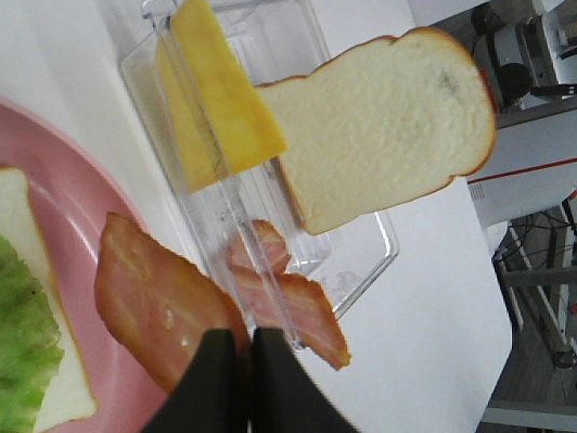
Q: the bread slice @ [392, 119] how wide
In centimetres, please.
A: Around 12.7 cm
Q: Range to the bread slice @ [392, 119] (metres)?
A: Around 0.324 m
